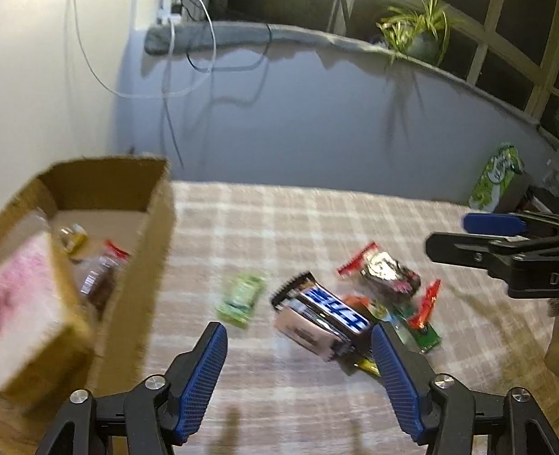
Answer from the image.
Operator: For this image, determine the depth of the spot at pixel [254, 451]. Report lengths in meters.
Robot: 0.12
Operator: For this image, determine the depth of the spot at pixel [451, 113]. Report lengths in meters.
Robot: 0.68
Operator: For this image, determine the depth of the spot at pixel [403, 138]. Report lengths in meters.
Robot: 0.74
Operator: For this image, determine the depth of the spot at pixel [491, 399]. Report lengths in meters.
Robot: 0.06
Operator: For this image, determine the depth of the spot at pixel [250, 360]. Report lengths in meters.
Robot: 0.17
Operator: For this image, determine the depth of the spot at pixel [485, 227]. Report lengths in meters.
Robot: 0.19
